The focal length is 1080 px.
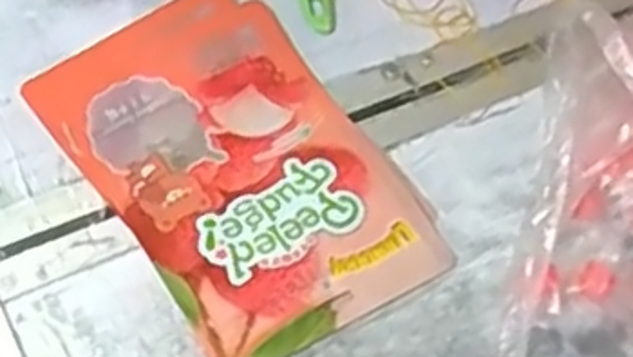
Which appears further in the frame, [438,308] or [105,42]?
[105,42]

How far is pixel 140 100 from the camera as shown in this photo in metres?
0.67

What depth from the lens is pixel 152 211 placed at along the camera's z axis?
63.2 centimetres

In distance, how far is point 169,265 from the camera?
0.61m

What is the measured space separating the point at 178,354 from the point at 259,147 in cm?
14.5

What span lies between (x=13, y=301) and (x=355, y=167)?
215 mm

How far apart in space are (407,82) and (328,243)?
0.14m

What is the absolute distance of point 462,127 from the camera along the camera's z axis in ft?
2.28

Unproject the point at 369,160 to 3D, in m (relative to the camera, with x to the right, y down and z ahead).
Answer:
(0.032, -0.011, 0.664)

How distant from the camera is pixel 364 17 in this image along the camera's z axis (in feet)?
2.41

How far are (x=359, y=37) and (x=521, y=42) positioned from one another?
0.364ft

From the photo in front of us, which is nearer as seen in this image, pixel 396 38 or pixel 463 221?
pixel 463 221

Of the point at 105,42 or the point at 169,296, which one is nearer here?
the point at 169,296

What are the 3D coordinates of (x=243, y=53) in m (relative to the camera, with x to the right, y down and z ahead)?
(-0.047, -0.080, 0.695)

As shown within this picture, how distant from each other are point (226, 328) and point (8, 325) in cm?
12.2

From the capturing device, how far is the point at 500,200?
66.7 centimetres

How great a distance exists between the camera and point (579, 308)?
2.047ft

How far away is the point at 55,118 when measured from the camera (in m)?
0.65

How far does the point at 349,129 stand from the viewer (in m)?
0.68

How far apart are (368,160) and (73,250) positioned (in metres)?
0.19

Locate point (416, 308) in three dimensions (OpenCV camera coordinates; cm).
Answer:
(5.6, 7.4, 61.6)
